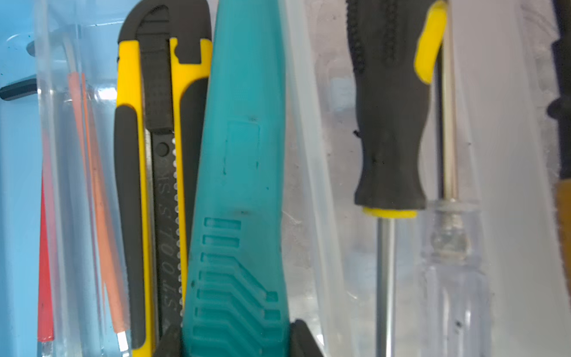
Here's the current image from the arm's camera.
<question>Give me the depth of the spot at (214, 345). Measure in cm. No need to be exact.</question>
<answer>8 centimeters</answer>
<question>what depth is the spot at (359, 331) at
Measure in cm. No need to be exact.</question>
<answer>21 centimeters</answer>
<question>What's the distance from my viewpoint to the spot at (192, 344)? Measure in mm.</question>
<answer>74 millimeters</answer>
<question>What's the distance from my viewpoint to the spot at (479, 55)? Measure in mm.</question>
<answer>239 millimeters</answer>
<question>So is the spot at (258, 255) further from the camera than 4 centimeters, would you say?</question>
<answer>yes</answer>
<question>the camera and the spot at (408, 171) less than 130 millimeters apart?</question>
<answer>yes</answer>
